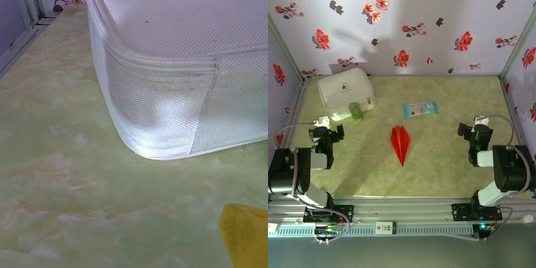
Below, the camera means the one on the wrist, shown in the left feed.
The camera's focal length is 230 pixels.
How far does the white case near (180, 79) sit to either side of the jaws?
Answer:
Right by 39 mm.
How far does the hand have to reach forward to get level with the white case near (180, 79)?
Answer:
54 mm.
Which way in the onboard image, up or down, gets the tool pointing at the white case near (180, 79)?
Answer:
Up.
